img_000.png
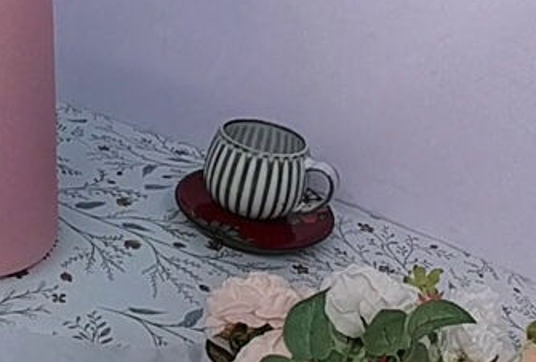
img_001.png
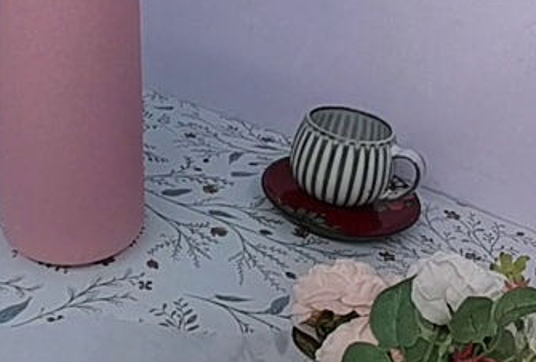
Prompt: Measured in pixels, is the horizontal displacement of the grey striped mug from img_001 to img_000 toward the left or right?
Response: Left.

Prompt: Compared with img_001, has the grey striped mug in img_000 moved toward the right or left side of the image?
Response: Left.

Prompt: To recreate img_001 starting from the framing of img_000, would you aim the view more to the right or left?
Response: Left.

